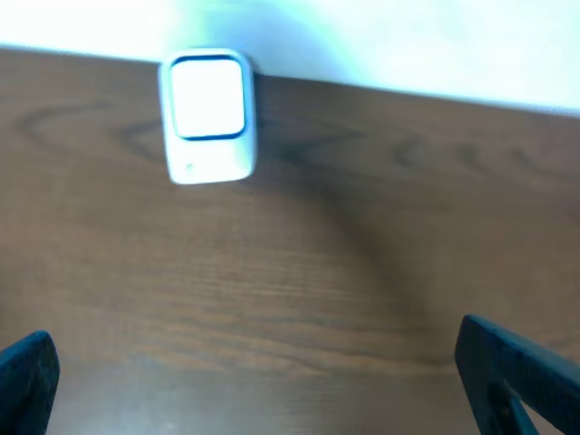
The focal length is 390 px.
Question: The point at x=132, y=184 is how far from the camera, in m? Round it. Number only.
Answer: 0.42

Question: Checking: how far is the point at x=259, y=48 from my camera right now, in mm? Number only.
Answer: 453

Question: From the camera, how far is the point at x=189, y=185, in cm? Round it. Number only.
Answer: 44

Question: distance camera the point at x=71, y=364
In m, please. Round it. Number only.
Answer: 0.36

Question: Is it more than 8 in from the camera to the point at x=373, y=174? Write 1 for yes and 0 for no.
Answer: 1

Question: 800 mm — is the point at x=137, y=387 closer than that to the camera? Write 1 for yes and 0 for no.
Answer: 1

